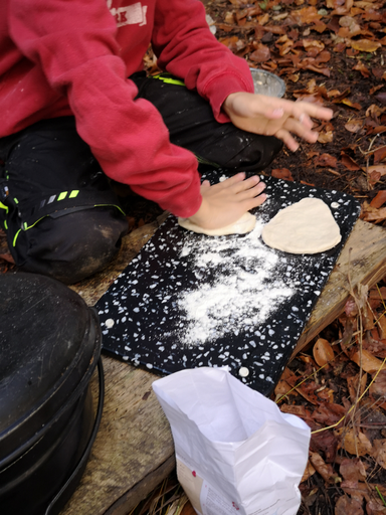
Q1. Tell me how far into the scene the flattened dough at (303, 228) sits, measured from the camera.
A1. 87.1 centimeters

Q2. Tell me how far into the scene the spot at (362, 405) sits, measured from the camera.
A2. 81.3 centimeters

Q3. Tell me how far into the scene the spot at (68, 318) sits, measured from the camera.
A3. 63.6 centimeters

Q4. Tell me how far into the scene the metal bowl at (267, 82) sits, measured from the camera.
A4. 123.3 centimeters

